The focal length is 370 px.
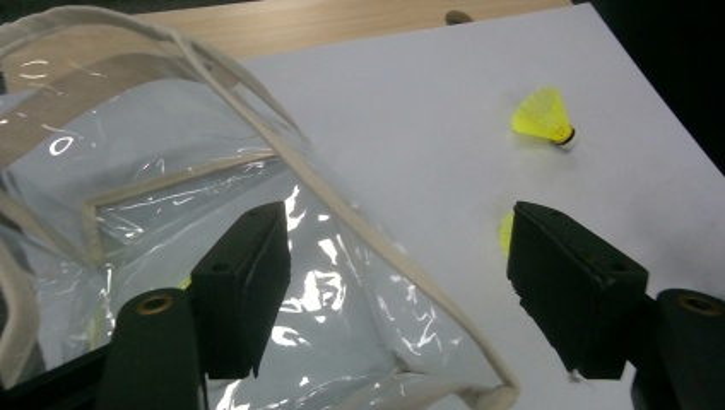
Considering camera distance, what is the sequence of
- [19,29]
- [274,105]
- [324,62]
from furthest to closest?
[324,62]
[274,105]
[19,29]

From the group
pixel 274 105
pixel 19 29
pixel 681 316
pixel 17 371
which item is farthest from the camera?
pixel 274 105

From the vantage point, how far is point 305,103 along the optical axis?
1.341 ft

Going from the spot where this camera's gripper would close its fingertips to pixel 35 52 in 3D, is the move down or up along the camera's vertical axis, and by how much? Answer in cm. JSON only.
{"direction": "up", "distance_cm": 9.8}

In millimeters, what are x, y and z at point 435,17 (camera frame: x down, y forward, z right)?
(-272, 536, 105)

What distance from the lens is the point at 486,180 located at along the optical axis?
430mm

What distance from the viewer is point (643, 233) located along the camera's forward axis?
1.505ft

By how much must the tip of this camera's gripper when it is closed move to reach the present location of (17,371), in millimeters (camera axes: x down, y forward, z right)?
(47, 6, -121)

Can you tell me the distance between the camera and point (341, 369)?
316 millimetres

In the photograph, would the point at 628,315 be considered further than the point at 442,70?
No

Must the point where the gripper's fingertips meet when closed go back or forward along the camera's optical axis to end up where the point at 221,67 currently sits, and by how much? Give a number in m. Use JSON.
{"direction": "forward", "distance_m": 0.110}

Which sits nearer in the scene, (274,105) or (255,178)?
(274,105)

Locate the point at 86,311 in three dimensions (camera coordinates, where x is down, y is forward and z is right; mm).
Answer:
(85, 291, -219)

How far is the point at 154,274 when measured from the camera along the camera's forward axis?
31.2 cm

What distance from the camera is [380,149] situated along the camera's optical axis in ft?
1.348

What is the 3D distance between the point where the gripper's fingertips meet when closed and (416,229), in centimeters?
27.7

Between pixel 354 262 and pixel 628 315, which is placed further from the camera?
pixel 354 262

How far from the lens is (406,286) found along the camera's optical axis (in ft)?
1.183

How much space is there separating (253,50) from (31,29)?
246 millimetres

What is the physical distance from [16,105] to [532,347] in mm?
453

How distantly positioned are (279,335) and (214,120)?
21.7 cm

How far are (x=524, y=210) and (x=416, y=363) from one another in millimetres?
280

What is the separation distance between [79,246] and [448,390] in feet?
1.078

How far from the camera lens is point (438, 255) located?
1.251 ft

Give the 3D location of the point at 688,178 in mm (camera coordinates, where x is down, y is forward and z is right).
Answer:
(-37, 513, 453)

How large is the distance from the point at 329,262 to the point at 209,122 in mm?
183

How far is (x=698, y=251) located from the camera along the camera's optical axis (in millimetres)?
469
